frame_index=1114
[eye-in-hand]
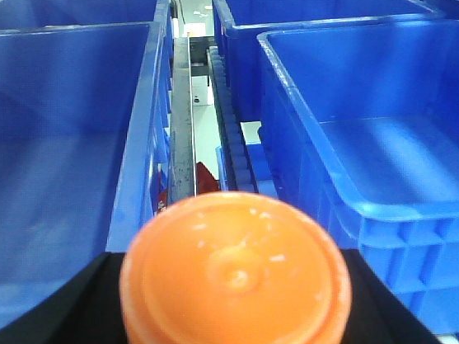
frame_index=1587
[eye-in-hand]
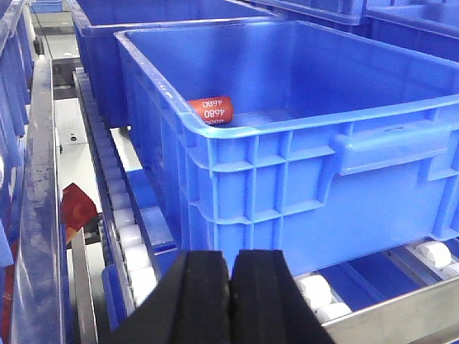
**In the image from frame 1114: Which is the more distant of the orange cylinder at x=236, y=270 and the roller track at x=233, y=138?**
roller track

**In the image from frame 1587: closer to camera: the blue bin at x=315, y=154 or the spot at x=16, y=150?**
blue bin at x=315, y=154

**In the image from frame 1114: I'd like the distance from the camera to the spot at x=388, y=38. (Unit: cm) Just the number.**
61.4

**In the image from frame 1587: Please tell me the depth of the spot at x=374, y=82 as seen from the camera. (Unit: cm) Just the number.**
53.1

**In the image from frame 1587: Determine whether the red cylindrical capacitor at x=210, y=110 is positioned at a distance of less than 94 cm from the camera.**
yes

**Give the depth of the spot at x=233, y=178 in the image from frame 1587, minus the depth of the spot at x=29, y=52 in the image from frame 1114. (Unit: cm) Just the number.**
-25.7

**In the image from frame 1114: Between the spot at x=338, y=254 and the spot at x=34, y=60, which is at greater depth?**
spot at x=34, y=60

